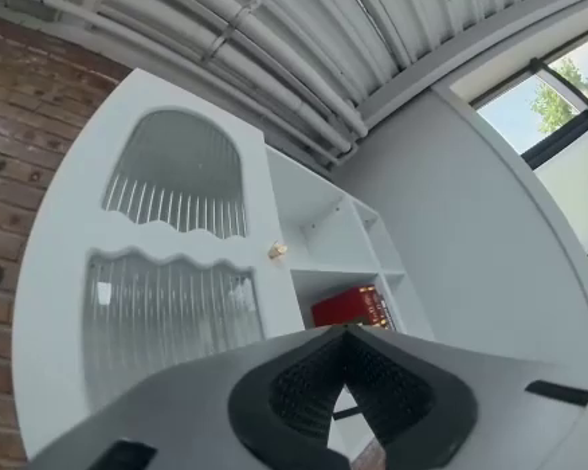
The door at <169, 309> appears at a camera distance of 7.4 in.
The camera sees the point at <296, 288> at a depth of 17.5 in.
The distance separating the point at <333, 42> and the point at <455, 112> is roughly 35.8 in.
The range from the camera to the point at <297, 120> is 42.8 in.
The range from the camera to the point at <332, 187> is 26.2 in.
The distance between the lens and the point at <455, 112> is 34.9 in.
